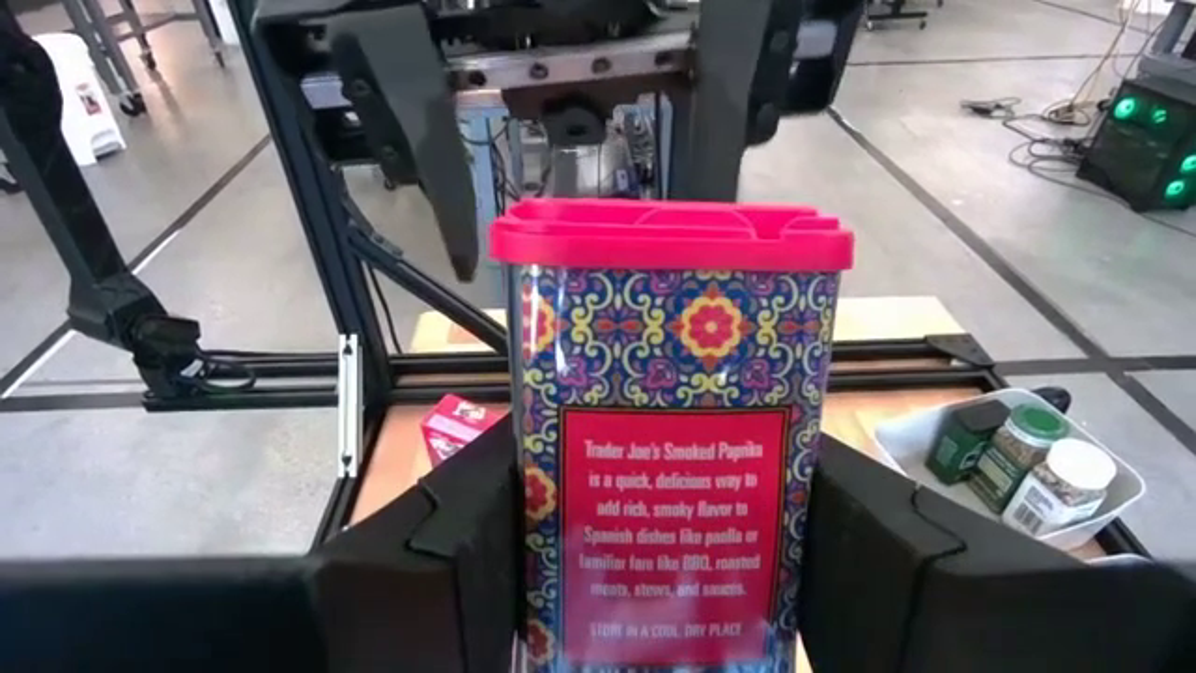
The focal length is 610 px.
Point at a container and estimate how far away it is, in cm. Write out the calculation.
Location: (675, 292)
Opposite edges: (518, 435), (817, 435)
Size in the image = 817 − 518 = 299 px
Real size ≈ 3.9 cm
Depth = focal length × real size / size in the image = 610 × 3.9 / 299 = 8.0 cm
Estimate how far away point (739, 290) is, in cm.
7.2
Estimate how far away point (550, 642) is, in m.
0.082
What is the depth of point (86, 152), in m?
3.425
